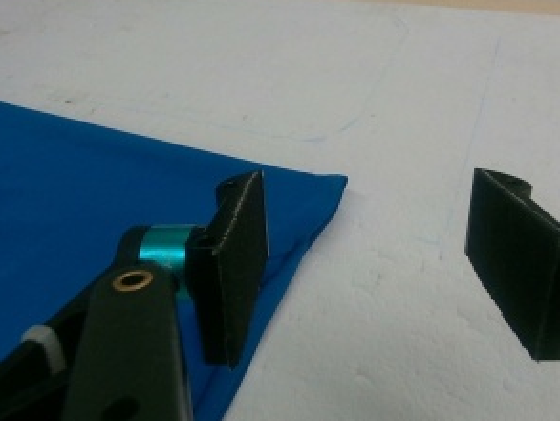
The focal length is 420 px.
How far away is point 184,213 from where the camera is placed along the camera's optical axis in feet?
0.748

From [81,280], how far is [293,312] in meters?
0.108

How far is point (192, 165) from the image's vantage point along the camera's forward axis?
0.253 m

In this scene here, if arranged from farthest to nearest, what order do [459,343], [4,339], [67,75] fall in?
[67,75] → [4,339] → [459,343]

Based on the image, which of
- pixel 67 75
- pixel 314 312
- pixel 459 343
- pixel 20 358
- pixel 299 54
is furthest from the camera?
pixel 67 75

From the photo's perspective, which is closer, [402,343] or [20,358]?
[20,358]

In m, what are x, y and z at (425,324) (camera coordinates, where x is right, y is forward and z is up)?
(0.059, 0.165, -0.046)

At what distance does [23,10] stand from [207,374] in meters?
0.535

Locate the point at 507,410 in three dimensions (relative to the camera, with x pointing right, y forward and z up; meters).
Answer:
(0.080, 0.138, -0.070)

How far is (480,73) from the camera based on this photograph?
271 mm

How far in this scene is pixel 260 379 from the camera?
0.541ft

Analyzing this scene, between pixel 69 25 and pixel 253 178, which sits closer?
pixel 253 178

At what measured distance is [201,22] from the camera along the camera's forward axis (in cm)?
40.7

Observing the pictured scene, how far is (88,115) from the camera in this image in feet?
1.068

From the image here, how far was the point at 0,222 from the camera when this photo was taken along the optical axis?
25.5cm

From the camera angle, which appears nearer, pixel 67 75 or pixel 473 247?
pixel 473 247

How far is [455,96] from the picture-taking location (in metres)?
0.260

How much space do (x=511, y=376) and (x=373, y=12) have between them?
32.2 centimetres

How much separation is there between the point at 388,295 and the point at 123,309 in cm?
13.4

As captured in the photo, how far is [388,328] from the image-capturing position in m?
0.167

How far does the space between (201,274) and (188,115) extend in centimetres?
24.1

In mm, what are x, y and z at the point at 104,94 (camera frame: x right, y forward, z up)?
(-138, 343, 92)

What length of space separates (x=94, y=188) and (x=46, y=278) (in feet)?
0.196
